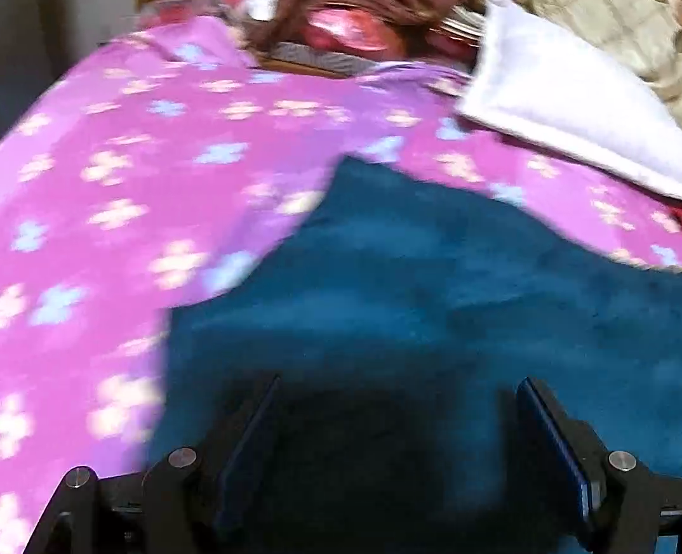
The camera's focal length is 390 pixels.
Depth estimate for the spot at pixel (94, 216), please. Measure in inches. Return JSON.
=> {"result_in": 11.2}
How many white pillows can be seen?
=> There is one white pillow.
Which one is more in the foreground, the spot at pixel (157, 341) or the spot at pixel (270, 105)? Return JSON.
=> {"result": "spot at pixel (157, 341)"}
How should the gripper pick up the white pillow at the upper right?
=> Pinch it gently by an edge or corner and lift it slowly, since it is soft and will give way.
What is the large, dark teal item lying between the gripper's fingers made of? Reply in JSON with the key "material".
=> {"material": "fabric"}
How much distance separates the camera from the spot at pixel (272, 162), in inches? Return JSON.
=> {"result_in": 13.4}
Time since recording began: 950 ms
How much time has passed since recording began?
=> 950 ms have passed since recording began.
Please tell me whether the pink flowered bedspread at pixel (89, 226) or the spot at pixel (515, 23) is farther from the camera. Return JSON.
=> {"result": "spot at pixel (515, 23)"}
